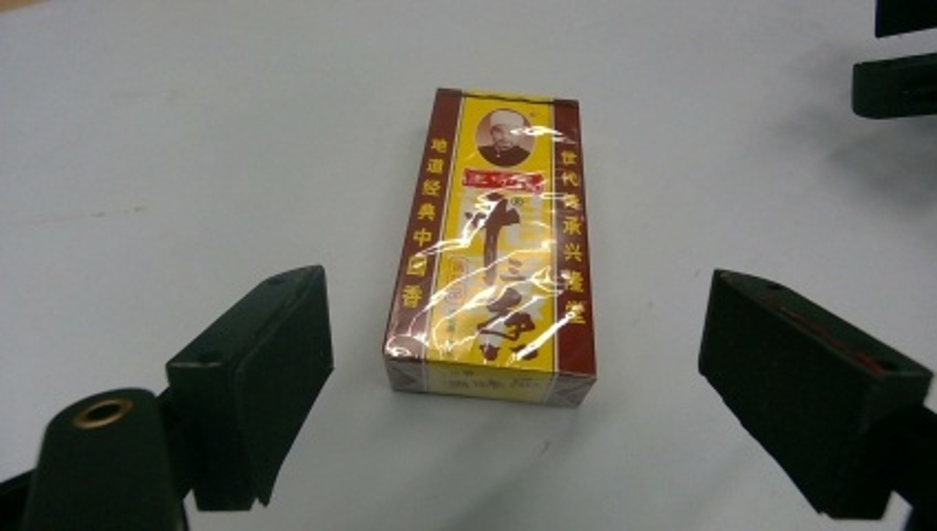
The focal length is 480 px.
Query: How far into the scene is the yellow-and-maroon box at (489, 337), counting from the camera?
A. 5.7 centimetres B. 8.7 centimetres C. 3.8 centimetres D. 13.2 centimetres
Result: D
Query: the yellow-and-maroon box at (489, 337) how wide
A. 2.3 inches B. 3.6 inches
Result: A
